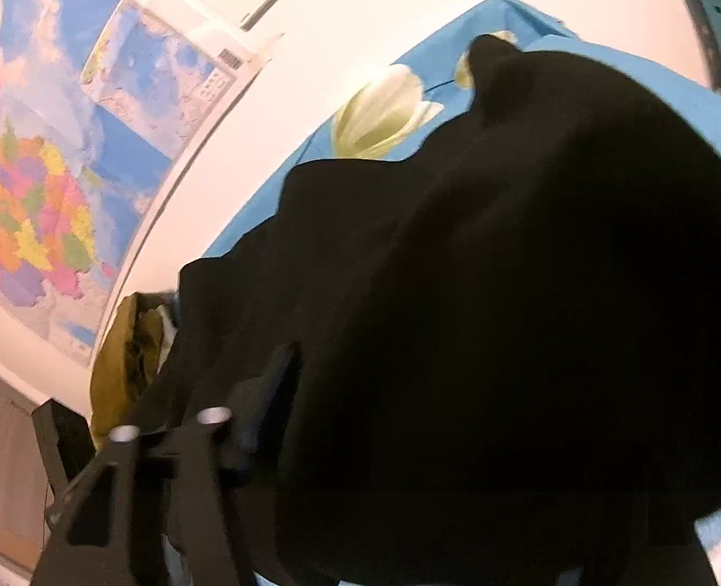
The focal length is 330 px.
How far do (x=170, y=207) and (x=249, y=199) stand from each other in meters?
0.118

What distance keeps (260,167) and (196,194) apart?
9.6 cm

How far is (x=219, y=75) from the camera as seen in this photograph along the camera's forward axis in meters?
0.269

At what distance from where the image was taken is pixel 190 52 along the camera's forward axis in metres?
0.242

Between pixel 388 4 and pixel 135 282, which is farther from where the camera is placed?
pixel 135 282

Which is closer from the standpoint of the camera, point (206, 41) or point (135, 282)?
point (206, 41)

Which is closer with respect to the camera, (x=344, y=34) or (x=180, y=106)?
(x=344, y=34)

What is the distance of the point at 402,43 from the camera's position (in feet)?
0.862

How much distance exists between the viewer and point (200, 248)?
0.441 metres

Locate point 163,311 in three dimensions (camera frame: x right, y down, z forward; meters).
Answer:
(-0.318, 0.034, 0.465)

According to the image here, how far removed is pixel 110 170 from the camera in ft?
1.059

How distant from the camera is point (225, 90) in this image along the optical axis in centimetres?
28.3

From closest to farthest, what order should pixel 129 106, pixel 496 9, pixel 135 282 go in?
pixel 496 9 → pixel 129 106 → pixel 135 282

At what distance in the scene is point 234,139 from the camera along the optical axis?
329mm

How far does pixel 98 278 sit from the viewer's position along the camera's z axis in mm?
459

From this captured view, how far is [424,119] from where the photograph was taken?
0.306 meters

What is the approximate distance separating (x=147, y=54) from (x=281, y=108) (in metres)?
0.179

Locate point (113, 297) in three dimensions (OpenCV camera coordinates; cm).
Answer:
(-47.2, 1.7, 49.8)

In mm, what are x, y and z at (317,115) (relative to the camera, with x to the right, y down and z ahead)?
(-48, -192, 320)

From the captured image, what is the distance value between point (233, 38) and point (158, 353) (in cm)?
40.7

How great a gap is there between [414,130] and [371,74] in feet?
0.250

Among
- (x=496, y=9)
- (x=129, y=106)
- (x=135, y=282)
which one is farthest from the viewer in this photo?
(x=135, y=282)

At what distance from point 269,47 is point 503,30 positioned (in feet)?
0.790
